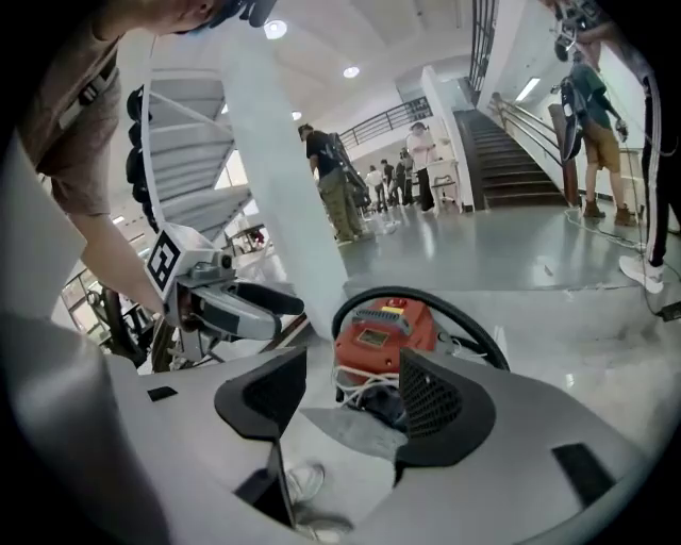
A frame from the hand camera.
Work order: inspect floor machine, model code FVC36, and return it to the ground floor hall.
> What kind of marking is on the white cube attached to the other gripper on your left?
A black and white square tag
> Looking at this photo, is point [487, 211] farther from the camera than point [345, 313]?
yep
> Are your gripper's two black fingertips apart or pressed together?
Apart
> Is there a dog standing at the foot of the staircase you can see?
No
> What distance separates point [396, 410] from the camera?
Close to 22.2 cm.
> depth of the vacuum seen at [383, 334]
That's 31.5 cm.
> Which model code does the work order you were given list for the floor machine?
The work order lists model code FVC36.
